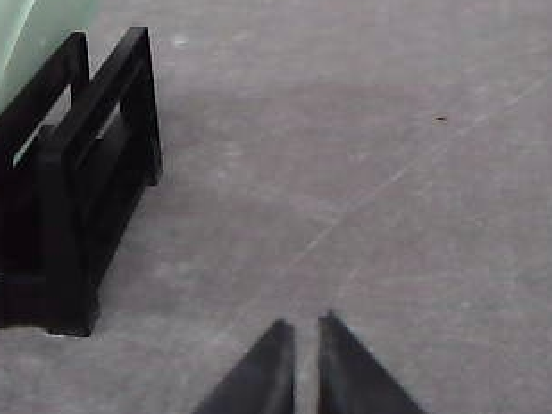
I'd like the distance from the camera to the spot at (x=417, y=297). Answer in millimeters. 320mm
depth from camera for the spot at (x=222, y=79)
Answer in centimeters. 48.4cm
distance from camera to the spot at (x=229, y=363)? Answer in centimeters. 29.3cm
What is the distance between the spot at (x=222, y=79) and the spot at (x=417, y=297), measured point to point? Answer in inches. 8.6in
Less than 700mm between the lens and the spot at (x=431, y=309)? yep
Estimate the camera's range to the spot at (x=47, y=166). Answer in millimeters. 267mm
